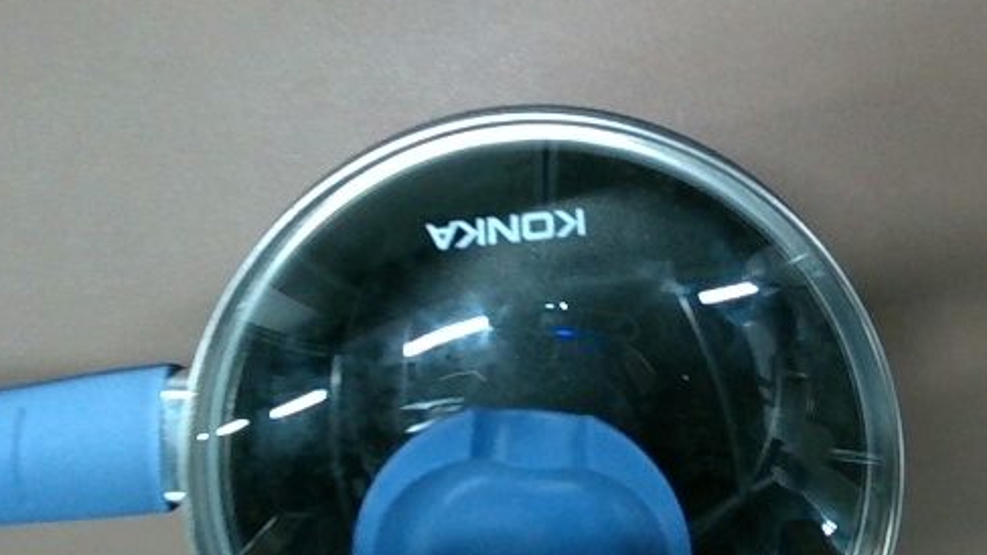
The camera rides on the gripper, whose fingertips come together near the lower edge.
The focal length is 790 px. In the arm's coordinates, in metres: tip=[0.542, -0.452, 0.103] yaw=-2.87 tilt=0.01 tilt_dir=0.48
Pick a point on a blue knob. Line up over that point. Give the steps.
Blue knob: at (525, 545)
Going straight down, the gripper lands at: (550, 534)
Offset right in the image ≈ -0.002 m
Offset up in the image ≈ 0.011 m
Image right, in the arm's axes = (cos(yaw), sin(yaw)) = (cos(-2.87), sin(-2.87)) = (-0.963, -0.268)
Image up, in the arm's axes = (-sin(yaw), cos(yaw)) = (0.268, -0.963)
Move = offset right × image right + offset up × image up = -0.002 × (-0.963, -0.268) + 0.011 × (0.268, -0.963) = (0.005, -0.010) m
Target = tip + move = (0.542, -0.452) + (0.005, -0.010) = (0.547, -0.462) m
Distance to move = √(0.005² + (-0.010)²) = 0.011 m
Lined up already (within 0.02 m)? 0.011 < 0.02, so yes
